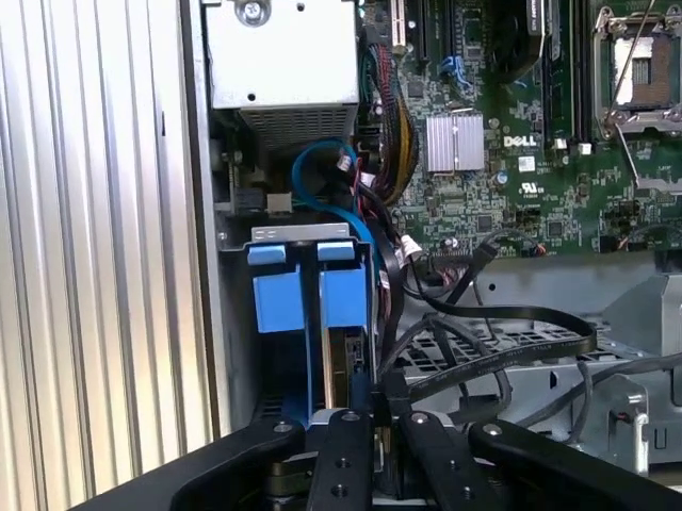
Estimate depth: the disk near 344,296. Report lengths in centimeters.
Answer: 19.2
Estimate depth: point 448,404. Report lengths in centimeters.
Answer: 25.5
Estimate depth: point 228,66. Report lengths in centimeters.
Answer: 17.4
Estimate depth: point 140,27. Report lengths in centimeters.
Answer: 33.0
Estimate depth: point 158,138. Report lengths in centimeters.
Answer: 33.4
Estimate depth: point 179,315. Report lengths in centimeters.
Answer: 34.1
